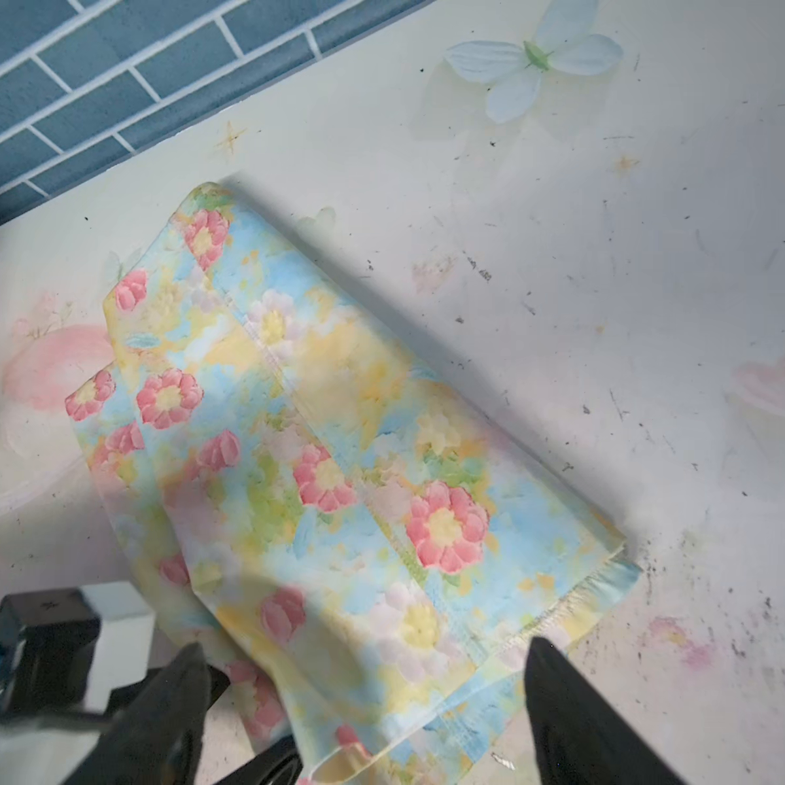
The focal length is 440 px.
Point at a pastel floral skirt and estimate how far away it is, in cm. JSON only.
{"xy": [346, 535], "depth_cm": 26.0}
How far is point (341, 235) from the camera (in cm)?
33.3
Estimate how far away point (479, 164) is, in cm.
30.8
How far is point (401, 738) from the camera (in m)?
0.229
